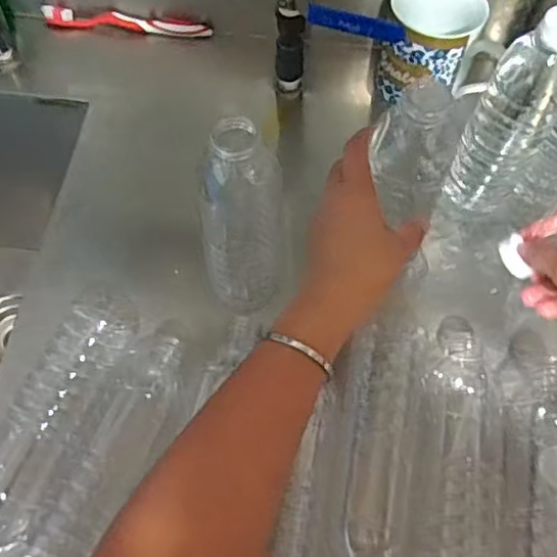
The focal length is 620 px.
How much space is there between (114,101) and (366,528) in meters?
0.49

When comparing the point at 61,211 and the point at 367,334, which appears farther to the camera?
the point at 61,211

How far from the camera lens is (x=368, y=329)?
49.0 cm

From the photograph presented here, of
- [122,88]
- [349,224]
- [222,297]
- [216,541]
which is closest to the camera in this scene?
[216,541]

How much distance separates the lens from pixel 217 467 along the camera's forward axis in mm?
325

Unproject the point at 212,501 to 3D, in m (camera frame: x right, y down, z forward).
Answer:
(-0.034, 0.113, 0.315)

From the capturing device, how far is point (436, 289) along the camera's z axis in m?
0.56

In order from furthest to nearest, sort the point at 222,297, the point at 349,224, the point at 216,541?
the point at 222,297
the point at 349,224
the point at 216,541

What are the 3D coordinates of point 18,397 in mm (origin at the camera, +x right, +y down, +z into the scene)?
(-195, 89, 466)

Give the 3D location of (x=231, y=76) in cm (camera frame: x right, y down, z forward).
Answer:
(-5.4, -23.2, 71.5)

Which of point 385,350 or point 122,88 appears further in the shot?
point 122,88

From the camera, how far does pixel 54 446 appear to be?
48.3 cm

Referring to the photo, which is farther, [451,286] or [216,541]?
[451,286]

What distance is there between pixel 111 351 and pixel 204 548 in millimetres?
254

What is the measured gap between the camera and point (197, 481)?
12.53 inches

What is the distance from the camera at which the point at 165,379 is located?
0.50 meters

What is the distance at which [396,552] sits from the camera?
426 mm

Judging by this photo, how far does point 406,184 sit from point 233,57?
36.0cm

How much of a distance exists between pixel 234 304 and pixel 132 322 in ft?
0.29

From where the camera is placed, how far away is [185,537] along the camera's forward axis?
0.30m

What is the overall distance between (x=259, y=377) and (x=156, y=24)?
49.4 centimetres

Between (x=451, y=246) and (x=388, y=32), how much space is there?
205 millimetres

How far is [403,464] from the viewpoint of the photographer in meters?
0.45
